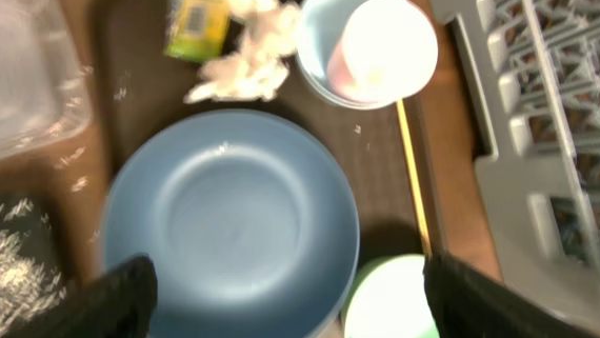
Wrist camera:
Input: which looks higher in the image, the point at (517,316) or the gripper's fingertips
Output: The gripper's fingertips are higher in the image.
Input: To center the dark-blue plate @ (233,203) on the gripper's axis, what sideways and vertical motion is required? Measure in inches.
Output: The gripper should go 2.0 in to the left and 4.4 in down.
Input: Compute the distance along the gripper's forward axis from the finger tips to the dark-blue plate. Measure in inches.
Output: Still 7.5 in.
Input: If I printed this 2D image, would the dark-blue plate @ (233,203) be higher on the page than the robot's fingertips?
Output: Yes.
